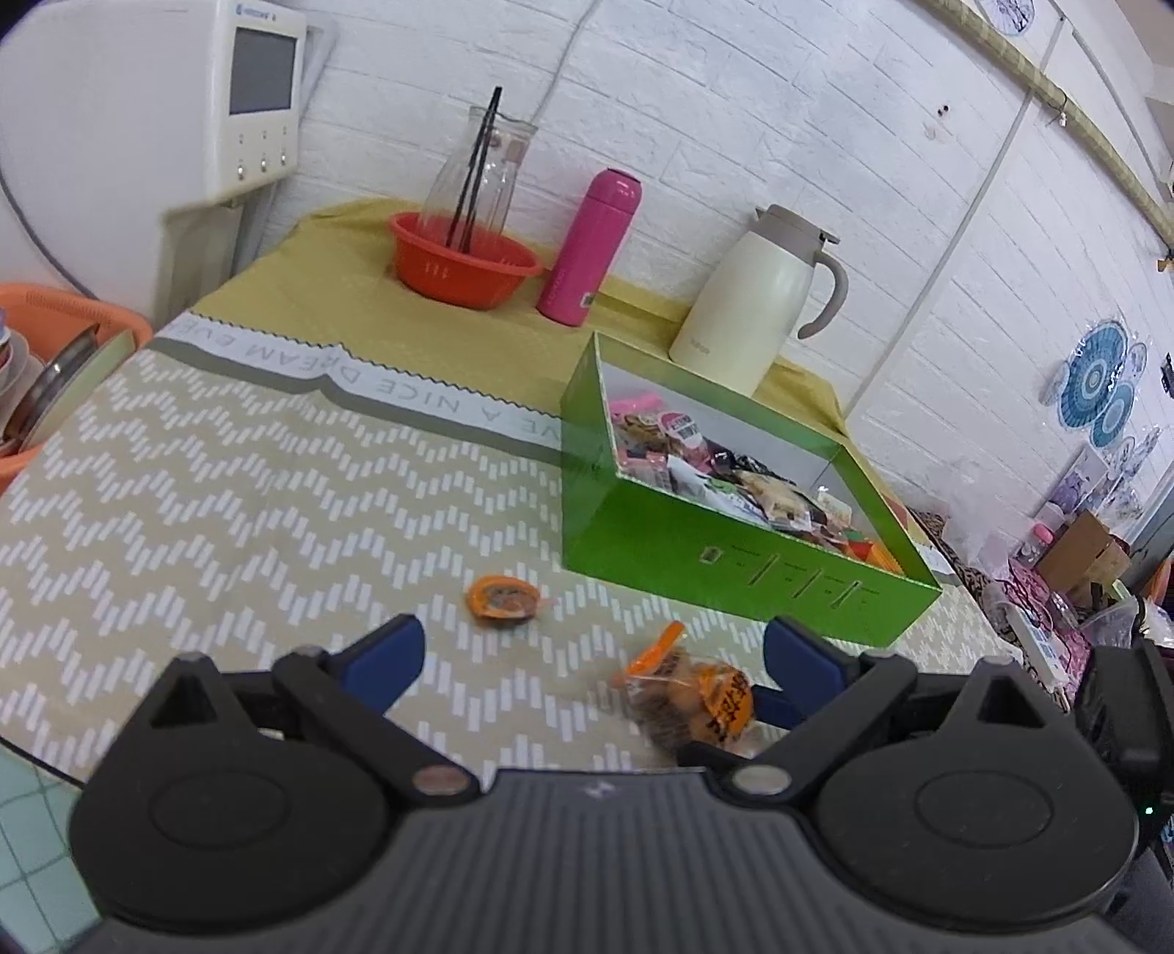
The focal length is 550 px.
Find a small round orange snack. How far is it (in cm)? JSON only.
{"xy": [503, 599], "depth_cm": 25.2}
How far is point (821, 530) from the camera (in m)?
0.367
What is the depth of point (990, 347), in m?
0.842
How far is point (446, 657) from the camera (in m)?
0.222
